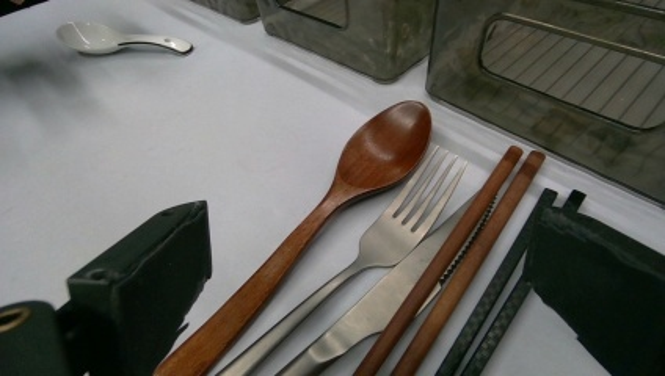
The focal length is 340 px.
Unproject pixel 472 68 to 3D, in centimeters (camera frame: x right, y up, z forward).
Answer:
(7.6, 6.5, 18.3)

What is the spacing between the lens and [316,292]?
0.146 metres

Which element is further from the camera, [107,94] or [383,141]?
[107,94]

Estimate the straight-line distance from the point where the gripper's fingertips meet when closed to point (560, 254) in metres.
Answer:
0.057

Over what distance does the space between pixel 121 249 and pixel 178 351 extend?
0.094 m

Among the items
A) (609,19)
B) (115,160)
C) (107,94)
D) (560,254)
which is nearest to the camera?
(560,254)

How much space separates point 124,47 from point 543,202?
378 millimetres

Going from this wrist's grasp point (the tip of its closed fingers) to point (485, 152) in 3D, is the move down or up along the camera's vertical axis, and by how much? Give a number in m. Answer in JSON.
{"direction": "up", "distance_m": 0.026}

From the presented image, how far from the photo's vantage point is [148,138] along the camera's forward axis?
237 millimetres

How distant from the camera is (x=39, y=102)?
0.291m

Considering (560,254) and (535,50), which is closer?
(560,254)

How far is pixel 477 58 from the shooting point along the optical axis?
178 mm

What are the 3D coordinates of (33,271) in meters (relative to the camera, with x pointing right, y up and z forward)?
(-0.156, -0.044, 0.177)

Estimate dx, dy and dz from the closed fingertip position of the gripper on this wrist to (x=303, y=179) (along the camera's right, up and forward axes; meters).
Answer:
(-0.025, 0.011, 0.080)

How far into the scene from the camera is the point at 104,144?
0.240 metres

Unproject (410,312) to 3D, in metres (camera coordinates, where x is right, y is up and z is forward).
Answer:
(0.031, -0.049, 0.134)

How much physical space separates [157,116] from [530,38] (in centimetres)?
24.8

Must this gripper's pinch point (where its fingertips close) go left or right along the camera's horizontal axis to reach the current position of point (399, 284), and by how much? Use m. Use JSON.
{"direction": "right", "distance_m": 0.020}

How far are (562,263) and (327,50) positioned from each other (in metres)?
0.229

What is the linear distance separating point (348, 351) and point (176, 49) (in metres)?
0.293

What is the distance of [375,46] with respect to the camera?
0.727 ft

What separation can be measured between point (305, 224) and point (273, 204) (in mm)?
31

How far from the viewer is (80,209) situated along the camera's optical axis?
7.97 inches

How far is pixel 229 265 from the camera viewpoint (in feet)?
0.535

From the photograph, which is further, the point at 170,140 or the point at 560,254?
the point at 170,140

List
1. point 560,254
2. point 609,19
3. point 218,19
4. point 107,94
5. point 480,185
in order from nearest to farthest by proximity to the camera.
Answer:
point 560,254
point 609,19
point 480,185
point 107,94
point 218,19

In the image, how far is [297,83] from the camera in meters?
0.254
